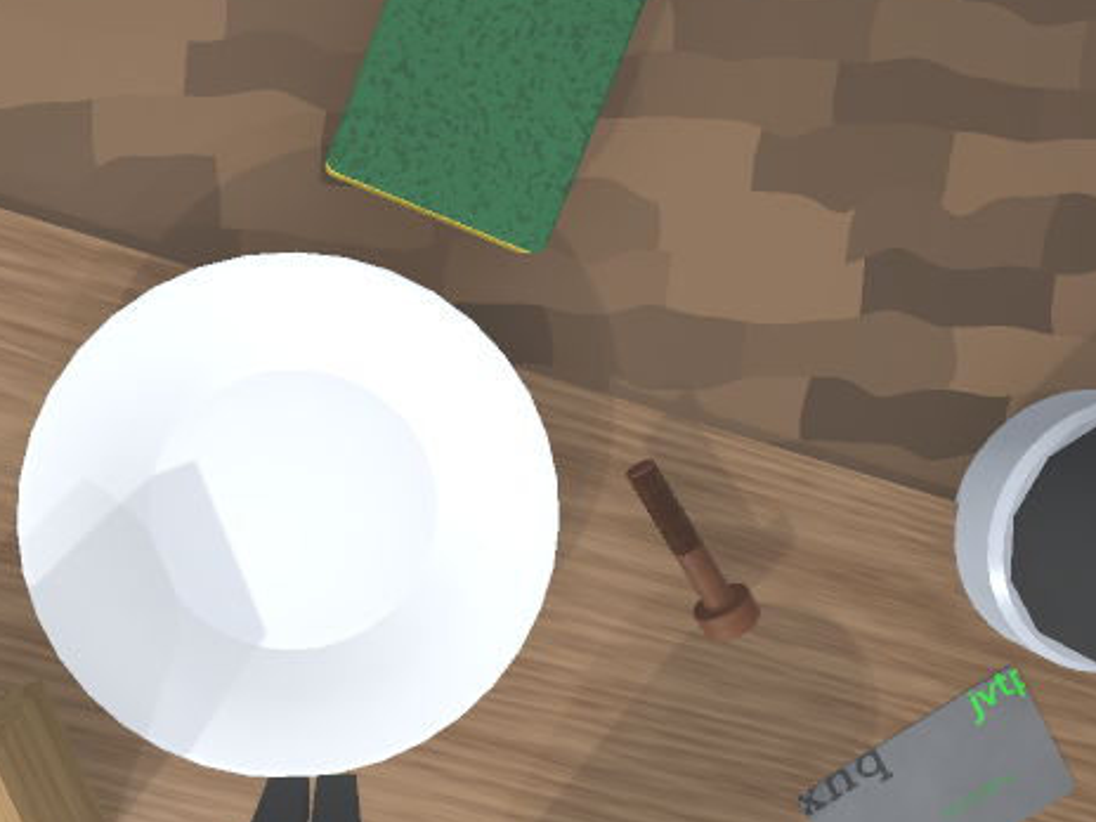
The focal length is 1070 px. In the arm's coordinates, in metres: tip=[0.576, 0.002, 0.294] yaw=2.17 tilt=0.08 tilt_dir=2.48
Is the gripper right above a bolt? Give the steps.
Bolt: pixel (716, 596)
Where the gripper would land: (301, 474)
Gap right in the picture: about 0.126 m
Gap up in the picture: about -0.044 m
Picture right, in the arm's axes = (cos(yaw), sin(yaw)) = (cos(2.17), sin(2.17)) = (-0.564, 0.826)
Picture up, in the arm's axes = (-sin(yaw), cos(yaw)) = (-0.826, -0.564)
Move = gap right * picture right + gap up * picture up = 0.126 * (-0.564, 0.826) + (-0.044) * (-0.826, -0.564) = (-0.035, 0.129) m
Goal = tip + move = (0.576, 0.002) + (-0.035, 0.129) = (0.541, 0.131) m
Length of the move = sqrt((-0.035)^2 + 0.129^2) = 0.134 m
Lined up (within 0.02 m)? 0.134 >= 0.02, so no
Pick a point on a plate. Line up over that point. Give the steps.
Plate: pixel (286, 516)
Where the gripper would land: (301, 474)
Gap right in the picture: about -0.005 m
Gap up in the picture: about -0.013 m
Picture right, in the arm's axes = (cos(yaw), sin(yaw)) = (cos(2.17), sin(2.17)) = (-0.564, 0.826)
Picture up, in the arm's axes = (-sin(yaw), cos(yaw)) = (-0.826, -0.564)
Move = gap right * picture right + gap up * picture up = -0.005 * (-0.564, 0.826) + (-0.013) * (-0.826, -0.564) = (0.014, 0.003) m
Goal = tip + move = (0.576, 0.002) + (0.014, 0.003) = (0.590, 0.005) m
Length of the move = sqrt(0.014^2 + 0.003^2) = 0.014 m
Lined up already (within 0.02 m)? 0.014 < 0.02, so yes
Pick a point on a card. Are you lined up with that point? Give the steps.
Card: pixel (936, 790)
Where the gripper would land: (301, 474)
Gap right in the picture: about 0.209 m
Gap up in the picture: about -0.122 m
Picture right, in the arm's axes = (cos(yaw), sin(yaw)) = (cos(2.17), sin(2.17)) = (-0.564, 0.826)
Picture up, in the arm's axes = (-sin(yaw), cos(yaw)) = (-0.826, -0.564)
Move = gap right * picture right + gap up * picture up = 0.209 * (-0.564, 0.826) + (-0.122) * (-0.826, -0.564) = (-0.017, 0.241) m
Goal = tip + move = (0.576, 0.002) + (-0.017, 0.241) = (0.559, 0.243) m
Length of the move = sqrt((-0.017)^2 + 0.241^2) = 0.242 m
Lined up (within 0.02 m)? 0.242 >= 0.02, so no
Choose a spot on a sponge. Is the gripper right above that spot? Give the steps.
Sponge: pixel (501, 46)
Where the gripper would land: (301, 474)
Gap right in the picture: about 0.060 m
Gap up in the picture: about 0.119 m
Picture right, in the arm's axes = (cos(yaw), sin(yaw)) = (cos(2.17), sin(2.17)) = (-0.564, 0.826)
Picture up, in the arm's axes = (-sin(yaw), cos(yaw)) = (-0.826, -0.564)
Move = gap right * picture right + gap up * picture up = 0.060 * (-0.564, 0.826) + 0.119 * (-0.826, -0.564) = (-0.132, -0.018) m
Goal = tip + move = (0.576, 0.002) + (-0.132, -0.018) = (0.444, -0.016) m
Length of the move = sqrt((-0.132)^2 + (-0.018)^2) = 0.133 m
Lined up (within 0.02 m)? 0.133 >= 0.02, so no
